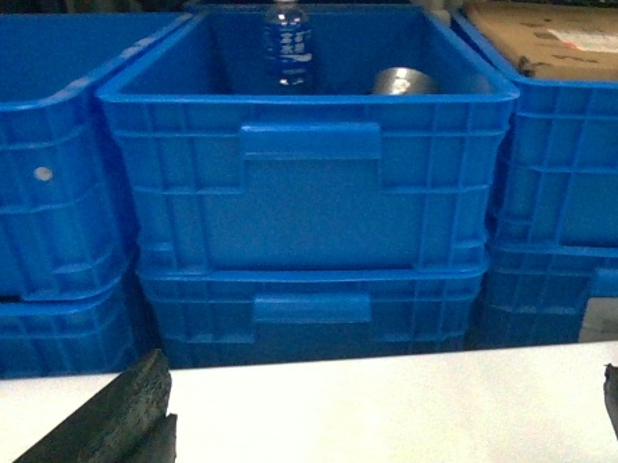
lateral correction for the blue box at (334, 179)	left 18mm
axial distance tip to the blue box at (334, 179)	317mm
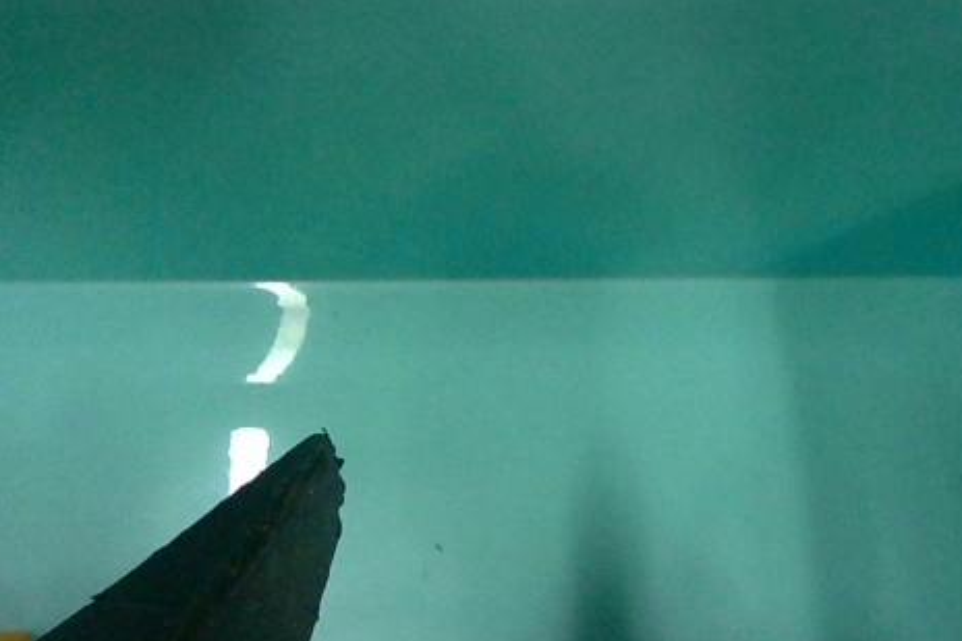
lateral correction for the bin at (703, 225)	right 9mm
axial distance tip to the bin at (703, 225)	71mm
